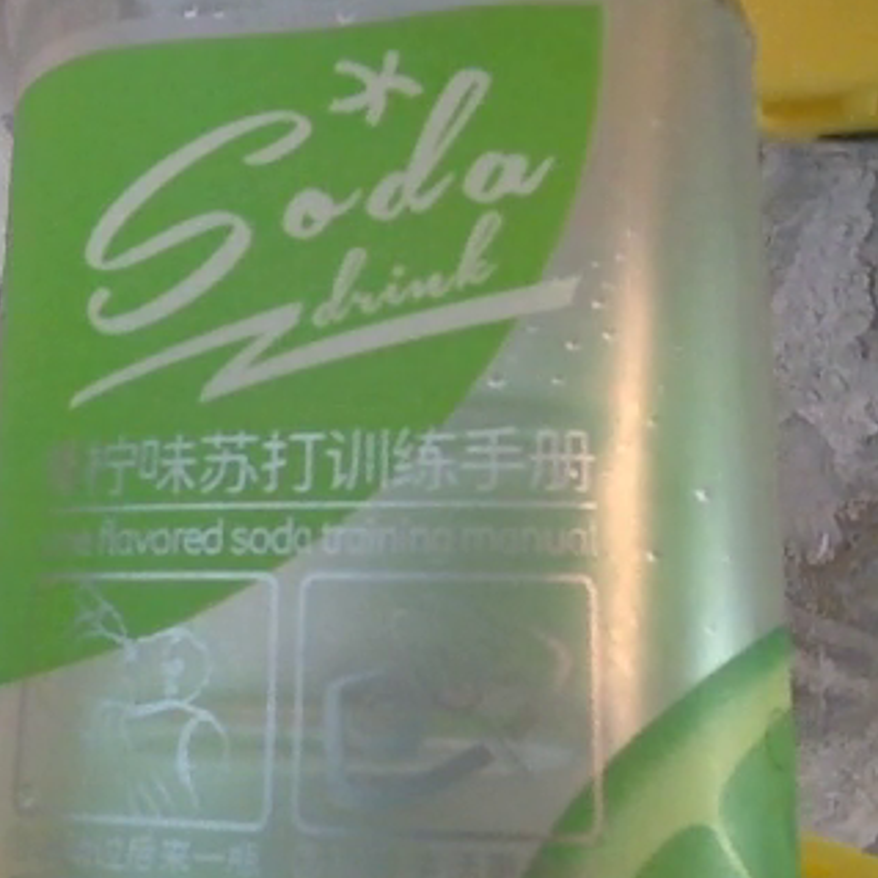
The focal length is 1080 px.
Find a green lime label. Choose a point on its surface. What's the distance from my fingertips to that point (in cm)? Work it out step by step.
Where the fingertips would meet: at (350, 875), depth ≈ 9.3 cm
Green lime label: at (287, 235), depth ≈ 6.4 cm
Forward = object depth − fingertip depth = 6.4 − 9.3 = -2.9 cm
Right of the fingertips ≈ -0.4 cm
Down from the fingertips ≈ -4.9 cm
Distance = √(forward² + right² + down²) = √((-2.9)² + (-0.4)² + (-4.9)²) = 5.7 cm
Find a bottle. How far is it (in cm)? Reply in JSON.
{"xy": [386, 730], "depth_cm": 5.7}
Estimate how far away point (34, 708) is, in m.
0.06
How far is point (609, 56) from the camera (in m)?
0.06
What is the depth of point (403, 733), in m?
0.06
